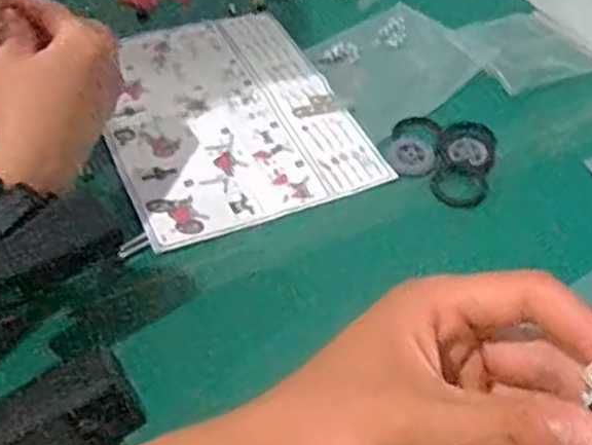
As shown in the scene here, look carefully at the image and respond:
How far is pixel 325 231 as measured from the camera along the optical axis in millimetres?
494

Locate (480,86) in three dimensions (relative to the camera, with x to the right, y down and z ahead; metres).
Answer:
(0.143, -0.105, 0.585)

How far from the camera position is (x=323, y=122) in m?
0.558

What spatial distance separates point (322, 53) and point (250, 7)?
8.5 cm

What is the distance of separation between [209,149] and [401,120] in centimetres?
14.2

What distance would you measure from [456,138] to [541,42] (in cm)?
14.4

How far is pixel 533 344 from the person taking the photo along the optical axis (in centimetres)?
27.6

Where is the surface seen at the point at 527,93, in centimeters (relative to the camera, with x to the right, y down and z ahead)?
(17.9, -10.0, 58.2)

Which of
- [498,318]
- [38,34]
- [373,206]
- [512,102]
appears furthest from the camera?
[512,102]

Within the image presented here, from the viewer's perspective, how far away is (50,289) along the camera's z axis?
38.4 centimetres

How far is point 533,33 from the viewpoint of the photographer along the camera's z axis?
2.054 feet

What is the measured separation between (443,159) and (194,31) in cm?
23.6

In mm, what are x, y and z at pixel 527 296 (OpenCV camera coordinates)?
(80, 26, 262)

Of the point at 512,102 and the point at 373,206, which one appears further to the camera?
the point at 512,102

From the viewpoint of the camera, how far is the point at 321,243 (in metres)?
0.489

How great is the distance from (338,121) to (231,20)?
151mm

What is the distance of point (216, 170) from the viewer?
0.521 meters

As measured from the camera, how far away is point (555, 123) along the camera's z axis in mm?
558

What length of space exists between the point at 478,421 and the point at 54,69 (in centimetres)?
30.9

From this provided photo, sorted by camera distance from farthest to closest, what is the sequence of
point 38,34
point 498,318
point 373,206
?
point 373,206 → point 38,34 → point 498,318

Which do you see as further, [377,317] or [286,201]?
[286,201]

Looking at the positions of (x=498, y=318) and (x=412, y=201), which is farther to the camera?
(x=412, y=201)

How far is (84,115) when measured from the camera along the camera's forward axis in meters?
0.452
